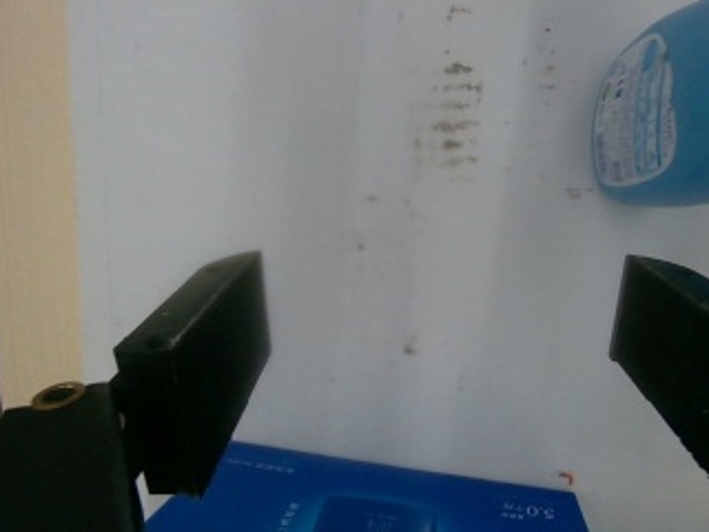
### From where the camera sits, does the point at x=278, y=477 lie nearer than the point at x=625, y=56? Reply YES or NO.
NO

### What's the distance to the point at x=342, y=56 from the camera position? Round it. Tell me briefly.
Roughly 30 cm from the viewpoint.

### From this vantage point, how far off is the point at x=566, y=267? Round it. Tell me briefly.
Approximately 29 cm.

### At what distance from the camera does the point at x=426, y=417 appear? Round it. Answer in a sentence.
I'd estimate 32 cm.

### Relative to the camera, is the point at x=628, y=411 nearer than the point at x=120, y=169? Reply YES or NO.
YES

